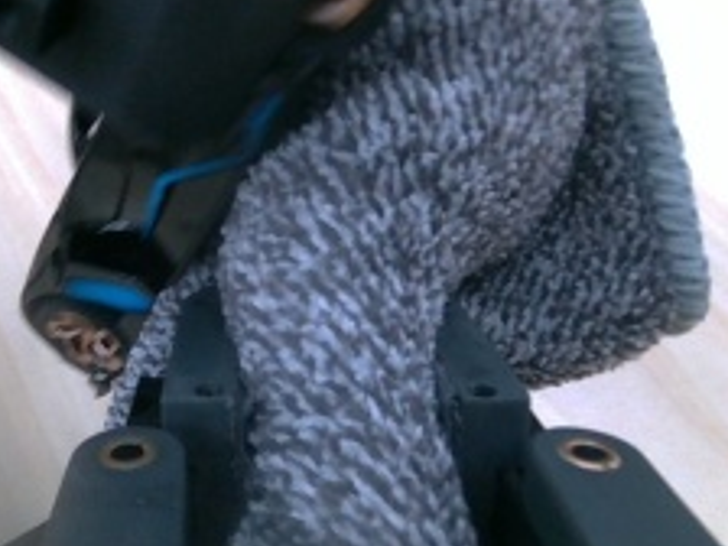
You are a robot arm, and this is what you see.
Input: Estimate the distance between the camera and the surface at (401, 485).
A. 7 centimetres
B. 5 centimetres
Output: A.
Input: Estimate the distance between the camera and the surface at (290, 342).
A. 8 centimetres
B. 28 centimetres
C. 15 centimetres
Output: A.
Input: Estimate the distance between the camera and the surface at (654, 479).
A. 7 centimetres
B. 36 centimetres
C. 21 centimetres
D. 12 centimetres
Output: A.
